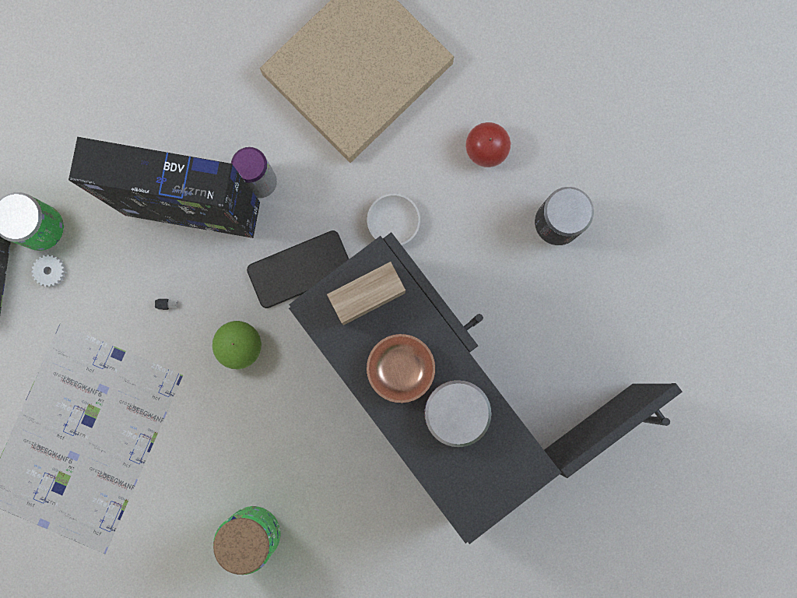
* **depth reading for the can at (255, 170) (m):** 1.52
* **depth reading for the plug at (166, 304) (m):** 1.63
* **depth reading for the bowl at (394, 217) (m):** 1.65
